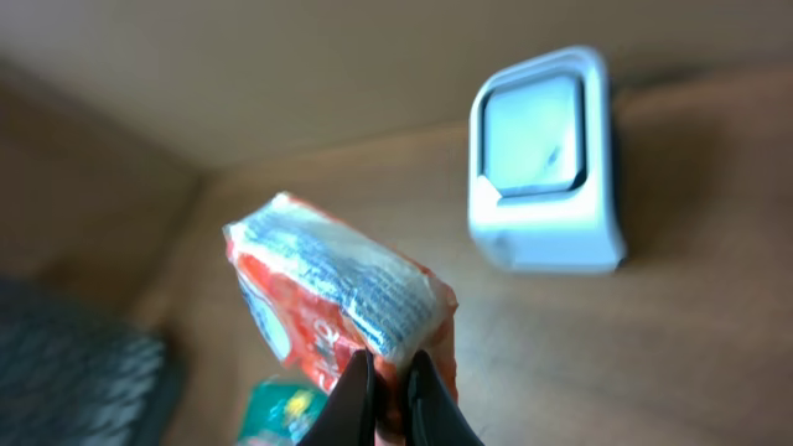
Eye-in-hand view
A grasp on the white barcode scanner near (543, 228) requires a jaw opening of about 8.8 centimeters.
